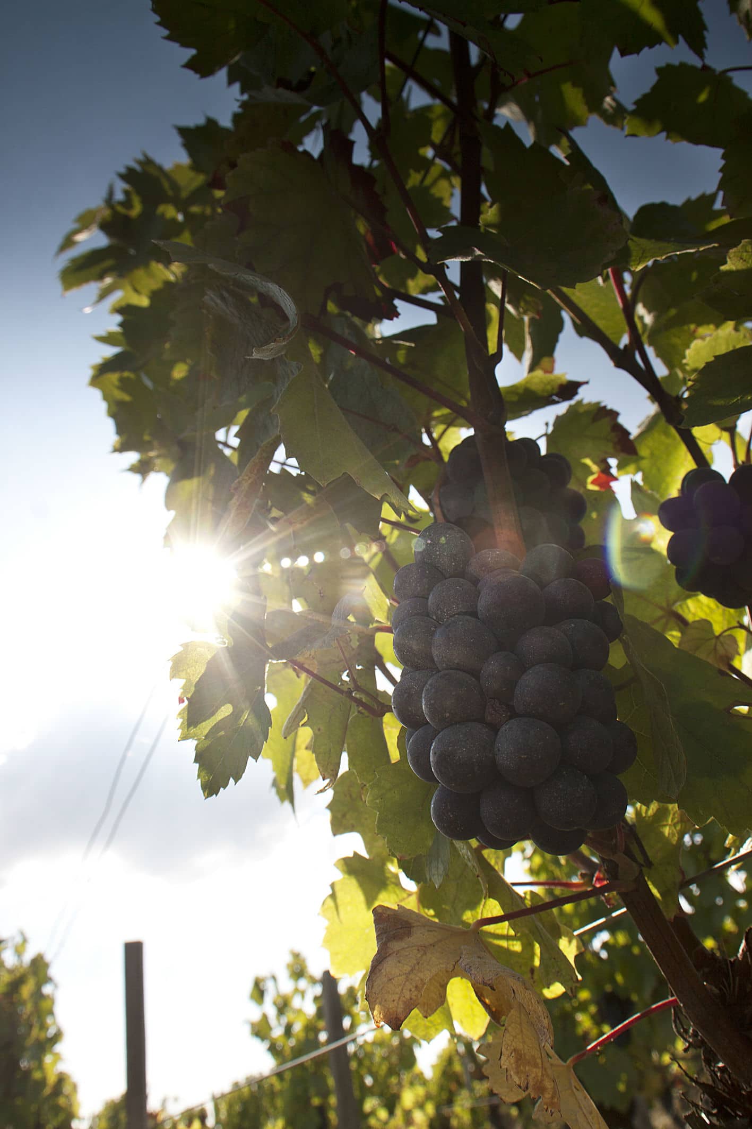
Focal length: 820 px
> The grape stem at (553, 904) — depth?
approx. 7.8 inches
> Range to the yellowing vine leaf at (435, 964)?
approx. 7.1 inches
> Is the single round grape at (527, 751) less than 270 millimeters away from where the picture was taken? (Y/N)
Y
